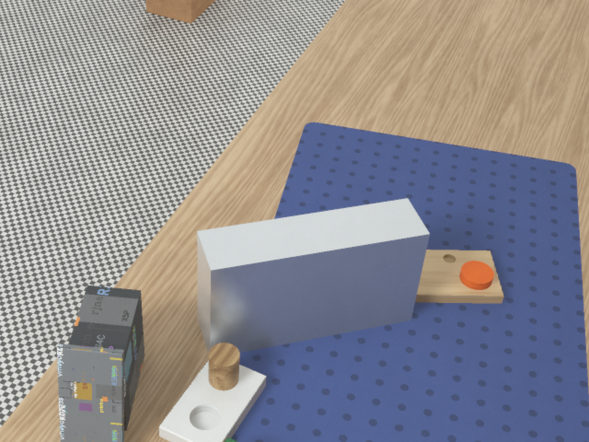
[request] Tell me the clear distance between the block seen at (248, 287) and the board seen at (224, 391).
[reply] About 0.005 m
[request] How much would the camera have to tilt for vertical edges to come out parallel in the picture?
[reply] About 41 deg
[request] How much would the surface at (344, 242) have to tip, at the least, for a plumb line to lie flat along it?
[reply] About 89 deg
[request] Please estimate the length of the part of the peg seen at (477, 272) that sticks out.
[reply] About 0.008 m
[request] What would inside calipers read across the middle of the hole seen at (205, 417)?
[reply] About 0.023 m
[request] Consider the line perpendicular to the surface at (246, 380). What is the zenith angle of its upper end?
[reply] About 0 deg
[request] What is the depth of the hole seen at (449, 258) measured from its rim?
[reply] About 0.004 m
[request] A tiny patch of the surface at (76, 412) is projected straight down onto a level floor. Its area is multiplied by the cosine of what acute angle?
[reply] About 75 deg
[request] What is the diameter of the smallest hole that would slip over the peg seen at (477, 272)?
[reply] About 0.028 m
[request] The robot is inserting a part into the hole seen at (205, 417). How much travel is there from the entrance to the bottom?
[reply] About 0.009 m
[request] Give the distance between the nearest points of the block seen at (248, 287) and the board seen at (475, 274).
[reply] About 0.006 m
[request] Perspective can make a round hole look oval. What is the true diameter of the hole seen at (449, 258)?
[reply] About 0.011 m
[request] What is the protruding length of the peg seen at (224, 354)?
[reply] About 0.028 m
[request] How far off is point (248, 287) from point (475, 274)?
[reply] About 0.219 m
